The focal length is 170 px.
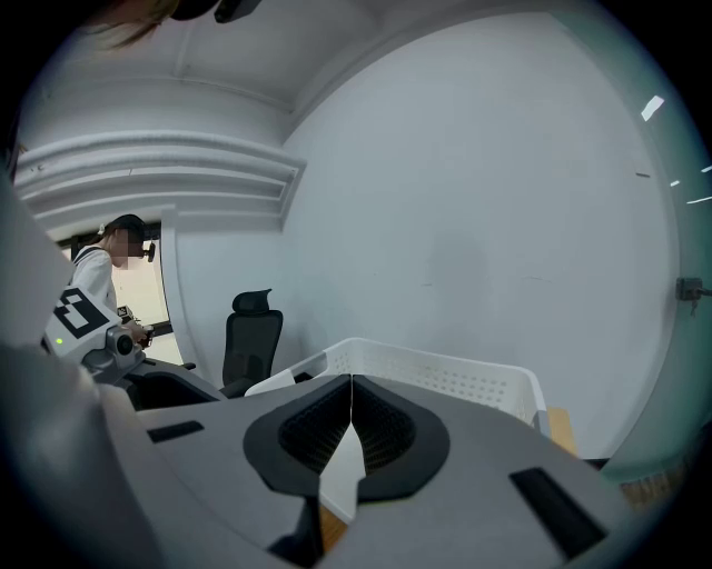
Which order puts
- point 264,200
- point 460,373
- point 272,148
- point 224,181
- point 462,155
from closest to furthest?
point 460,373 < point 462,155 < point 272,148 < point 224,181 < point 264,200

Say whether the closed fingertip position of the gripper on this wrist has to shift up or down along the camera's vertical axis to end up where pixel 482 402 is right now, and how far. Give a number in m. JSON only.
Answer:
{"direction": "down", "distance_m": 0.133}

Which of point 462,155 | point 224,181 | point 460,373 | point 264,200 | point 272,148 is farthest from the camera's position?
point 264,200

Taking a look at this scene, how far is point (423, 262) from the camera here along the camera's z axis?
70.8cm

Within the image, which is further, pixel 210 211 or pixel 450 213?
pixel 210 211

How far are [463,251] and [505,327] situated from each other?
1.126ft

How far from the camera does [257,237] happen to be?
1.37m

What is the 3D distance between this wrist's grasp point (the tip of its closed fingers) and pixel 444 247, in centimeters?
69.2

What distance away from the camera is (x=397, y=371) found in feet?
1.02

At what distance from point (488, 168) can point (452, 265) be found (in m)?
0.42

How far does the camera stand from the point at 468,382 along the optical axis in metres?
0.22

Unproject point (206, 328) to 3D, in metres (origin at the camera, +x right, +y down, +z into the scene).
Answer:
(-1.253, 0.331, 1.144)

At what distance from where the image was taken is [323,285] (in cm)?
118.7

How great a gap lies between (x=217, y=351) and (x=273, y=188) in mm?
1581

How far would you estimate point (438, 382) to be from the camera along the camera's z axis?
0.836ft

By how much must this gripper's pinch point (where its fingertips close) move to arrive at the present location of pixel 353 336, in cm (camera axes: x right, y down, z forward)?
(0.2, 25.2, 96.9)

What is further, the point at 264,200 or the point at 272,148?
the point at 264,200

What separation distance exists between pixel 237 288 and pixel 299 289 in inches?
22.09

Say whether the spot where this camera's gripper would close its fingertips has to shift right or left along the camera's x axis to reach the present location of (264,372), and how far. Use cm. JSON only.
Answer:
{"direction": "left", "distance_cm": 52.3}

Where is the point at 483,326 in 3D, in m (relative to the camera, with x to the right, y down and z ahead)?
(0.521, 0.148, 0.575)

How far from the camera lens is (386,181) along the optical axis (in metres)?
0.74

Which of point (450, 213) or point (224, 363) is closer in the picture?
point (450, 213)

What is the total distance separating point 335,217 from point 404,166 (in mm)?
502

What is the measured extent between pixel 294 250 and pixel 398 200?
97.6cm

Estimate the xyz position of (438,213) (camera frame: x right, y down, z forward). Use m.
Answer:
(0.354, -0.315, 0.626)

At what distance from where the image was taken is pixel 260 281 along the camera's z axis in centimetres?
143.6

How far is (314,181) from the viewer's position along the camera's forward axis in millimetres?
1080
